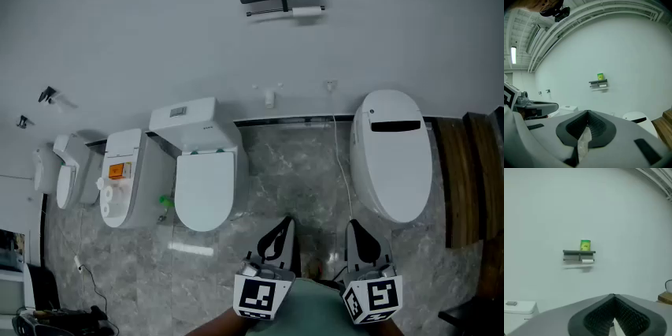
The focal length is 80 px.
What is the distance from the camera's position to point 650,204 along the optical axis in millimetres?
1048

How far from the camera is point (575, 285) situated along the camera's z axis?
0.829 metres

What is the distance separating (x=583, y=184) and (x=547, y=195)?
1.355ft

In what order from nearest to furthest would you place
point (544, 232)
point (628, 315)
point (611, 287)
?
point (628, 315) → point (544, 232) → point (611, 287)

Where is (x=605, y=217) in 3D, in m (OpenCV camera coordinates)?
(0.185, -0.404, 0.889)

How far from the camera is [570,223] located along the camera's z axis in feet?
2.717

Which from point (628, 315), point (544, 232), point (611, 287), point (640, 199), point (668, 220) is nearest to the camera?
point (628, 315)

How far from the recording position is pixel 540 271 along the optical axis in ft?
2.547

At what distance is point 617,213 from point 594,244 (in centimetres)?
49.4

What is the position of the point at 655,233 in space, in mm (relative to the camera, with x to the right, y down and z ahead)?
(1103, -343, 1047)

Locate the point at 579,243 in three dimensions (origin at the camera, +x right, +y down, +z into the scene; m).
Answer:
(-0.085, -0.084, 0.842)

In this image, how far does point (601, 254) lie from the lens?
2.887 ft

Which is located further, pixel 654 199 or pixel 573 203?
pixel 654 199

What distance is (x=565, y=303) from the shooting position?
0.807 meters

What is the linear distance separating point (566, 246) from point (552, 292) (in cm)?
47.8

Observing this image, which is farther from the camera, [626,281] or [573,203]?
[626,281]

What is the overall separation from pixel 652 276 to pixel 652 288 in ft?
0.783

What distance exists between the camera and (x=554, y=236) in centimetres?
80.4

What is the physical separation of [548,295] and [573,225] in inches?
29.56

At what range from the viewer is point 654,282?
1.038 m

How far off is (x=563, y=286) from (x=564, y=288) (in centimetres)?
2.4

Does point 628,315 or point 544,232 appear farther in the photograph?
point 544,232

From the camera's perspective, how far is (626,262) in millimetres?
932
